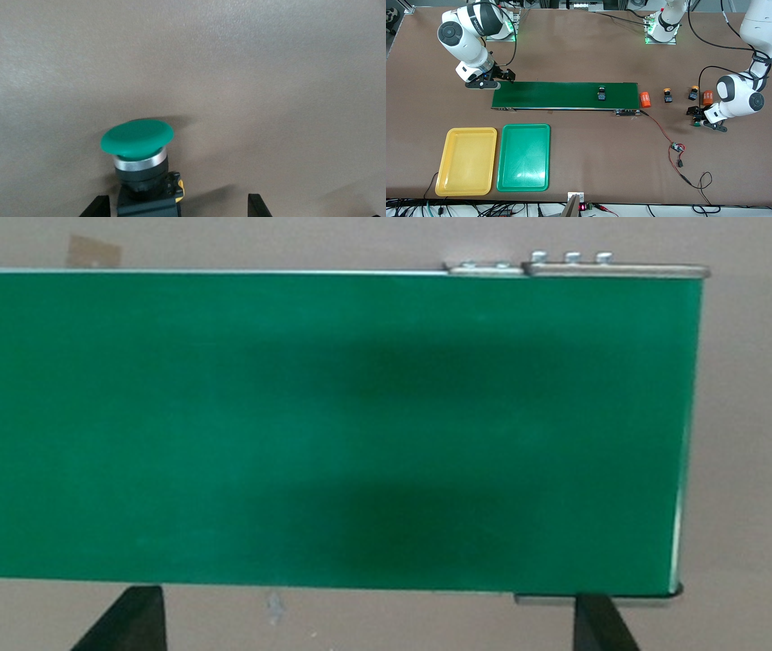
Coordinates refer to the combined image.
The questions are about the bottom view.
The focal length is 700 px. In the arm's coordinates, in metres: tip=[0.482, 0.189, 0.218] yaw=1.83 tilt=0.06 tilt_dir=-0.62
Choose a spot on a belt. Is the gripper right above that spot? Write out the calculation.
Belt: at (258, 426)
Going straight down, the gripper lands at: (410, 433)
Gap right in the picture ≈ -0.071 m
Gap up in the picture ≈ 0.003 m
Picture right, in the arm's axes = (cos(yaw), sin(yaw)) = (cos(1.83), sin(1.83)) = (-0.256, 0.967)
Picture up, in the arm's axes = (-sin(yaw), cos(yaw)) = (-0.967, -0.256)
Move = gap right × picture right + gap up × picture up = -0.071 × (-0.256, 0.967) + 0.003 × (-0.967, -0.256) = (0.015, -0.069) m
Goal = tip + move = (0.482, 0.189) + (0.015, -0.069) = (0.497, 0.120) m
Distance to move = √(0.015² + (-0.069)²) = 0.071 m
Lined up (within 0.02 m)? 0.071 ≥ 0.02, so no
